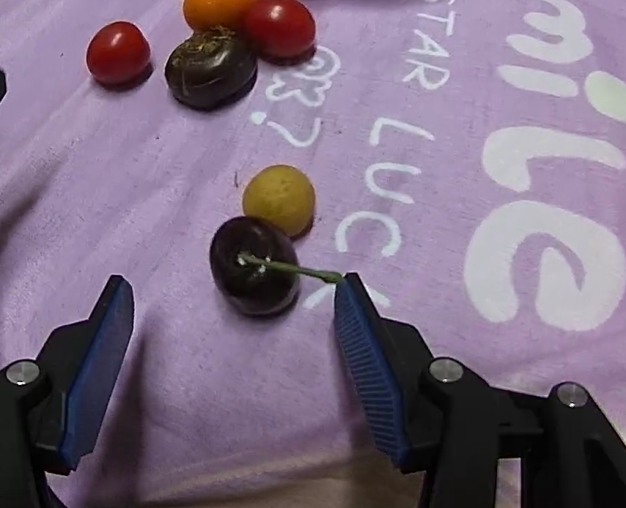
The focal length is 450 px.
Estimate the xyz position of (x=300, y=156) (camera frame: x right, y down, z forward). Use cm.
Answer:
(-0.5, -3.8, 17.5)

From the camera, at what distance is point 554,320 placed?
0.138m

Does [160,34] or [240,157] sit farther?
[160,34]

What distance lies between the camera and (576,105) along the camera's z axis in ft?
0.565

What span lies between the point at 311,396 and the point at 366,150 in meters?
0.096

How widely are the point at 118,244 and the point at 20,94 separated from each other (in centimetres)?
13.0

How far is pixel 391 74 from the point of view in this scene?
0.187 m

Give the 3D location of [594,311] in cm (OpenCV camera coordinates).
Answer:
(10.0, 2.5, 13.7)

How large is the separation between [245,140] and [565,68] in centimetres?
15.8

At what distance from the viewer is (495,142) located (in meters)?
0.170

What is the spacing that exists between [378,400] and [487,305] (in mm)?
72

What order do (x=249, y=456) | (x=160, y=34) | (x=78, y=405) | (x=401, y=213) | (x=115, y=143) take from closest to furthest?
1. (x=78, y=405)
2. (x=249, y=456)
3. (x=401, y=213)
4. (x=115, y=143)
5. (x=160, y=34)

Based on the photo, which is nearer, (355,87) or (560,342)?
(560,342)

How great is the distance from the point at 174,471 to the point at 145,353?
0.041 m

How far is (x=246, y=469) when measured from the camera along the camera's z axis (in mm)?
122

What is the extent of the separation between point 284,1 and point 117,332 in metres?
0.157

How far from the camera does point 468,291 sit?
0.146 m

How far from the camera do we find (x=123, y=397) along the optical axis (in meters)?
0.133

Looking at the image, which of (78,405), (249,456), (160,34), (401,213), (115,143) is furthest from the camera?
(160,34)

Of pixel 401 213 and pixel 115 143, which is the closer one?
pixel 401 213

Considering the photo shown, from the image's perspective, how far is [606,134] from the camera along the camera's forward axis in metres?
0.165

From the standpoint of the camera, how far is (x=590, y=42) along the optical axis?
0.187 m

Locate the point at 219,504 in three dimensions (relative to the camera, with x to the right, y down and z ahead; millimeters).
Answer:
(-24, 77, 119)
